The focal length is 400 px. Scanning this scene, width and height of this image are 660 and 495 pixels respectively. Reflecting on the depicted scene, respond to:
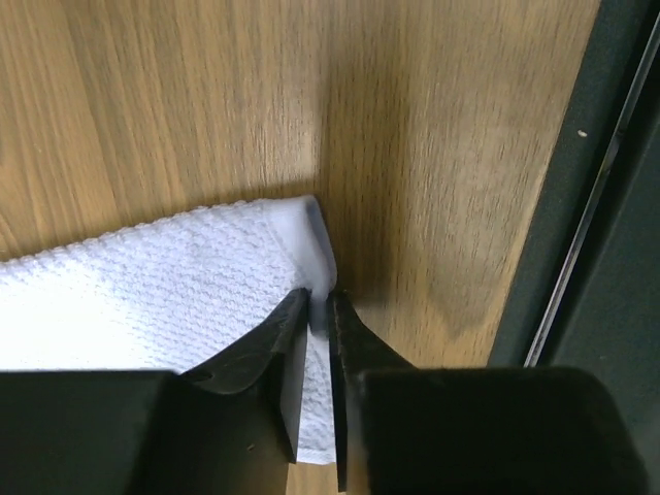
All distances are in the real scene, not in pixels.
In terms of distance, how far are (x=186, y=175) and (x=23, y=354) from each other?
0.13 m

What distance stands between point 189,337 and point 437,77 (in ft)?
0.43

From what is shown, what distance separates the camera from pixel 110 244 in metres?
0.15

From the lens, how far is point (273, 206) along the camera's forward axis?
132 millimetres

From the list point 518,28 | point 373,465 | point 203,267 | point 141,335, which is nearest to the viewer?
point 373,465

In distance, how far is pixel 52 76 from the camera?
127mm

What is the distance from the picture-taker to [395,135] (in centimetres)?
12.0

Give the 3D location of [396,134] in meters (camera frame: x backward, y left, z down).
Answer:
(-0.119, -0.019, -0.035)

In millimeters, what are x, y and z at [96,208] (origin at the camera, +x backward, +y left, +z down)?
(-149, 88, -17)

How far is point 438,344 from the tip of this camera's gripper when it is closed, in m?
0.05

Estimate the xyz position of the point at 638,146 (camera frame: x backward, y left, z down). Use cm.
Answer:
(-11.1, -8.5, -3.0)

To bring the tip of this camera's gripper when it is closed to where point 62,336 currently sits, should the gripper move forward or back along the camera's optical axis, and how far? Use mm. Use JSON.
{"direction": "forward", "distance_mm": 26}

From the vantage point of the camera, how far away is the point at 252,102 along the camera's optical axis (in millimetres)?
122

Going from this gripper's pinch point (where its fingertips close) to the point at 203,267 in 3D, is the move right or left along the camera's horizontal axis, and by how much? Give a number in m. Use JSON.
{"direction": "left", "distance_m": 0.041}

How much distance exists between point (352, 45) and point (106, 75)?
0.08 meters

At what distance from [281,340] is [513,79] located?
0.09 m

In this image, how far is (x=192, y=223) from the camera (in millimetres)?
139

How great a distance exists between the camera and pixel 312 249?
0.13m

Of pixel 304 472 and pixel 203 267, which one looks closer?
pixel 203 267

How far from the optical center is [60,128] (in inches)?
5.33

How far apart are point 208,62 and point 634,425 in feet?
0.67

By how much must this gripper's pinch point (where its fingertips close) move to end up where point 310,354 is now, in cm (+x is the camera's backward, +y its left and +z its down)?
(-0.4, 0.3, 2.2)

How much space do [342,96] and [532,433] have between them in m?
0.10

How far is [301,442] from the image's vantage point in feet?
0.56

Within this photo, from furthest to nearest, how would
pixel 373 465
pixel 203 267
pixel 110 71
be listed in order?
pixel 203 267, pixel 110 71, pixel 373 465

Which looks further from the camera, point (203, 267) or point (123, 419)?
point (203, 267)

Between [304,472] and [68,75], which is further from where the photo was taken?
[304,472]
